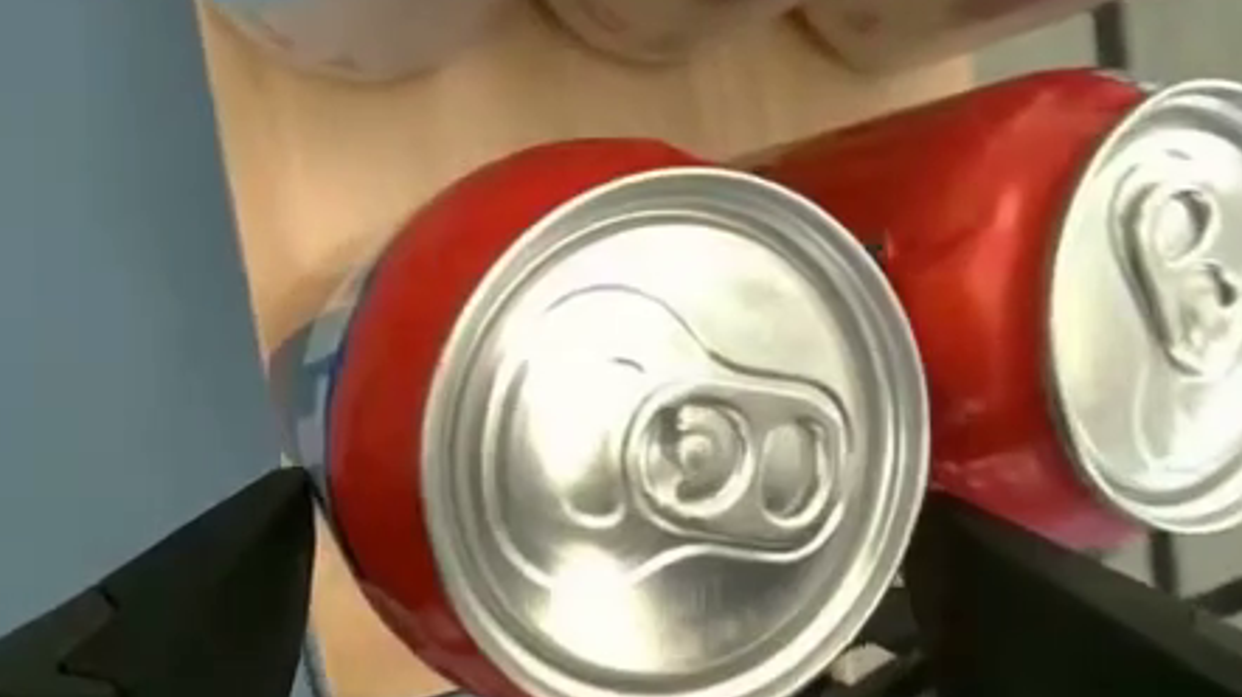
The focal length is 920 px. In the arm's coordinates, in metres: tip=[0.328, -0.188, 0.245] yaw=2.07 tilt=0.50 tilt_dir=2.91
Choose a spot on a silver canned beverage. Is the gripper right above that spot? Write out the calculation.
Silver canned beverage: at (619, 375)
Spot straight below the gripper: (625, 533)
Offset right in the image ≈ -0.011 m
Offset up in the image ≈ 0.018 m
Image right, in the arm's axes = (cos(yaw), sin(yaw)) = (cos(2.07), sin(2.07)) = (-0.479, 0.878)
Image up, in the arm's axes = (-sin(yaw), cos(yaw)) = (-0.878, -0.479)
Move = offset right × image right + offset up × image up = -0.011 × (-0.479, 0.878) + 0.018 × (-0.878, -0.479) = (-0.011, -0.018) m
Goal = tip + move = (0.328, -0.188) + (-0.011, -0.018) = (0.317, -0.206) m
Distance to move = √((-0.011)² + (-0.018)²) = 0.021 m
Lined up (within 0.02 m)? 0.021 ≥ 0.02, so no
